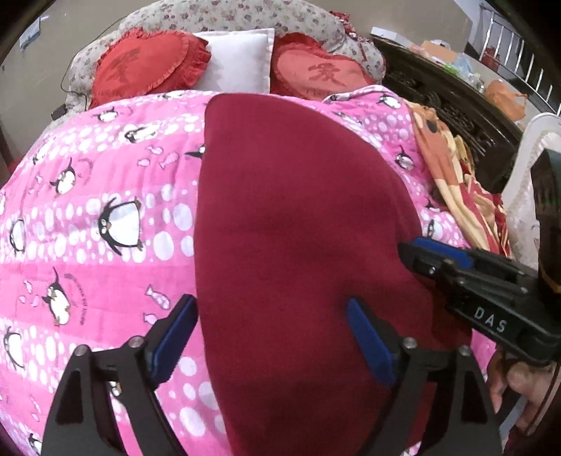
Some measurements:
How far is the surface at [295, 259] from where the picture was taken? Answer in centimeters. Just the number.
11
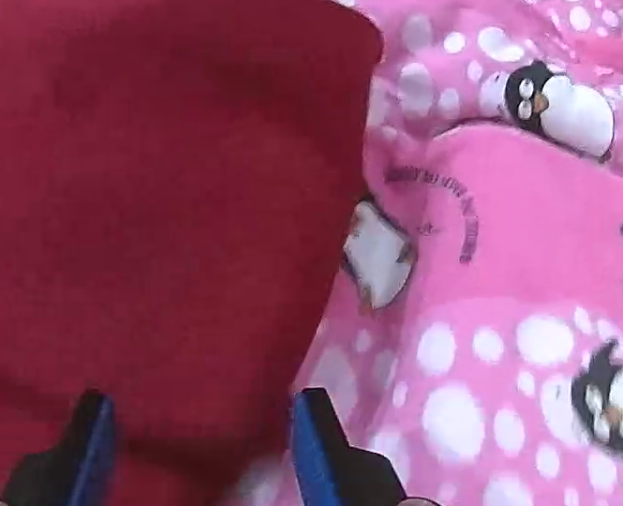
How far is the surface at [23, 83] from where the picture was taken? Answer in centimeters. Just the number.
16
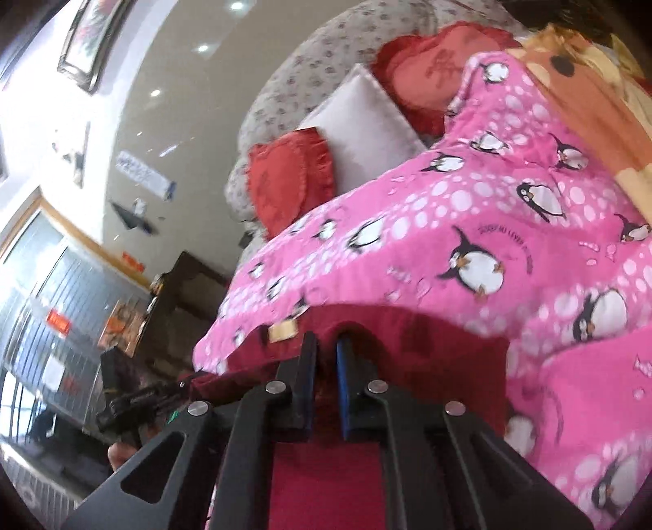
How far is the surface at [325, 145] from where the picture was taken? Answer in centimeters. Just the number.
58
